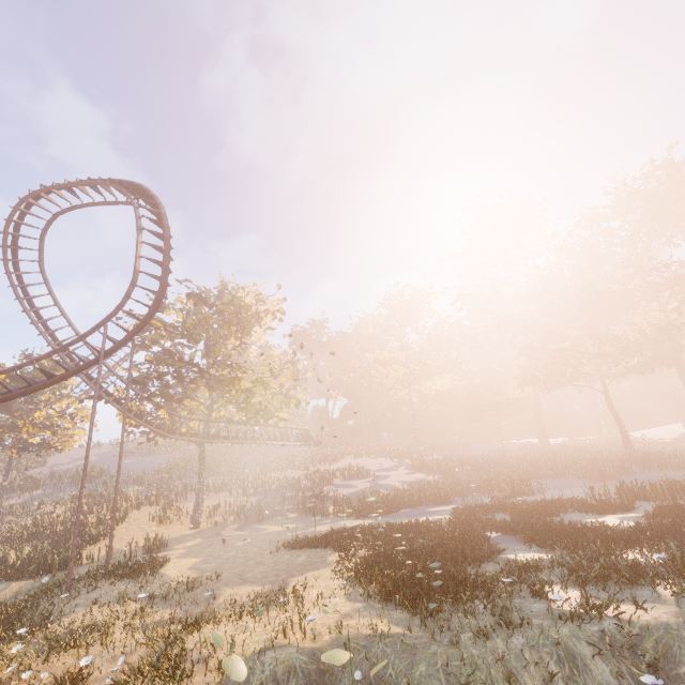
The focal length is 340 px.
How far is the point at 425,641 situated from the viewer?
21.5 ft

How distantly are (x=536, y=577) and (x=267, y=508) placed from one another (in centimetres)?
2512

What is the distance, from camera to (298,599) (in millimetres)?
9672

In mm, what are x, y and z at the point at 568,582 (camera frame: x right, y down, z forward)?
(5680, 6029, 8594)

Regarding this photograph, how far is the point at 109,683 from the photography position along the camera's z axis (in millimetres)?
8141

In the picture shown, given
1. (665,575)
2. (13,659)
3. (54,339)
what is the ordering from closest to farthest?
(665,575), (13,659), (54,339)

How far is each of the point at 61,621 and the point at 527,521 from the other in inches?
726

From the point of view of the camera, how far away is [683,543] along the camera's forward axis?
9.91m

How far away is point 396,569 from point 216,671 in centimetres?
565

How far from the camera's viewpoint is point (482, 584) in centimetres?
889

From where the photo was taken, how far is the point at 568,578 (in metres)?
8.64

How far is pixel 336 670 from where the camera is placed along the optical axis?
653 cm

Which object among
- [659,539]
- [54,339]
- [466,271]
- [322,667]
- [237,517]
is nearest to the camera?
[322,667]

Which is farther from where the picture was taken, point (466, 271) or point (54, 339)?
point (466, 271)

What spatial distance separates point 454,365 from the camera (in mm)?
51312

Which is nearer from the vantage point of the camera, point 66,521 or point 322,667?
point 322,667

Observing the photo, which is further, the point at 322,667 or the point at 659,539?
the point at 659,539

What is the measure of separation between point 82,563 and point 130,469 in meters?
30.6

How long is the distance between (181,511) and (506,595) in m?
28.3

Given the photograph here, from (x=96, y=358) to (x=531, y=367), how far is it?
48.3 meters

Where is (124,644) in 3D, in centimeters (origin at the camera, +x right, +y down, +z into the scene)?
(-575, 799, 905)

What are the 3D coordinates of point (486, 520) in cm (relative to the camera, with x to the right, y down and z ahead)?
(722, 894, 1719)

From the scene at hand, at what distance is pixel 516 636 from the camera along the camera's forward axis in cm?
637
